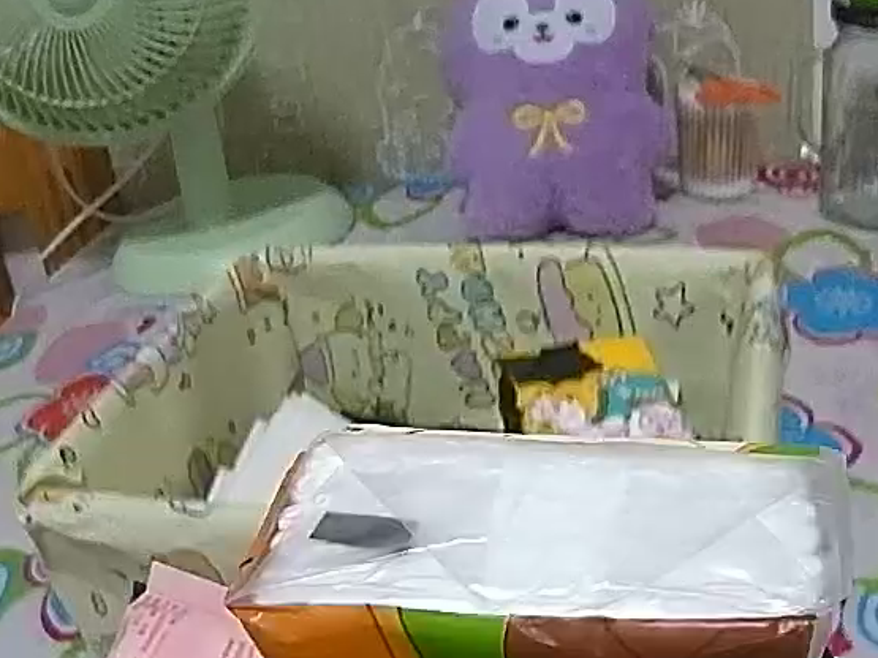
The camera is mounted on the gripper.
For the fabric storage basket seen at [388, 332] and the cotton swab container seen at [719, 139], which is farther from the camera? the cotton swab container
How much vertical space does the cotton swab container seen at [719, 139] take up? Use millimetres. about 78mm
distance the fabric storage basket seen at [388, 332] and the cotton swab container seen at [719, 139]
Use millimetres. about 340mm
